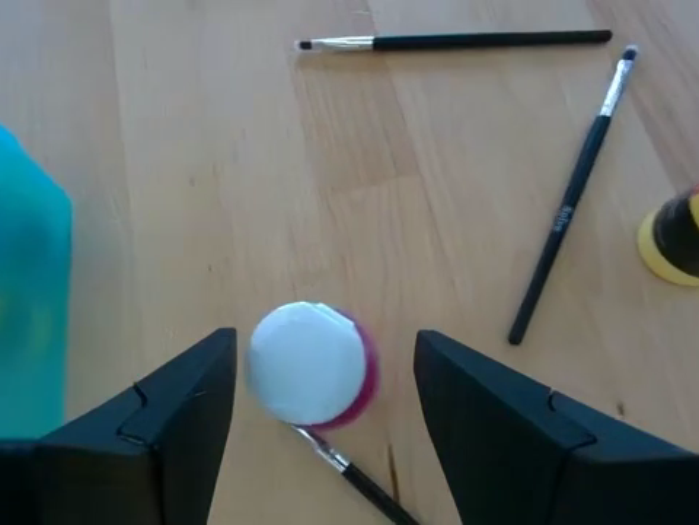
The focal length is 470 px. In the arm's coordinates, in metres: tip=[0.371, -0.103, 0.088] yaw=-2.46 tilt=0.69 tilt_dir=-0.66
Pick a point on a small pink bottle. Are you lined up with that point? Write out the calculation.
Small pink bottle: pixel (313, 365)
Going straight down, the gripper lands at: (324, 349)
Offset right in the picture ≈ -0.001 m
Offset up in the picture ≈ -0.004 m
Picture right, in the arm's axes = (cos(yaw), sin(yaw)) = (cos(-2.46), sin(-2.46)) = (-0.777, -0.630)
Picture up, in the arm's axes = (-sin(yaw), cos(yaw)) = (0.630, -0.777)
Move = offset right × picture right + offset up × picture up = -0.001 × (-0.777, -0.630) + (-0.004) × (0.630, -0.777) = (-0.002, 0.004) m
Target = tip + move = (0.371, -0.103) + (-0.002, 0.004) = (0.369, -0.099) m
Distance to move = √((-0.002)² + 0.004²) = 0.004 m
Lined up (within 0.02 m)? 0.004 < 0.02, so yes
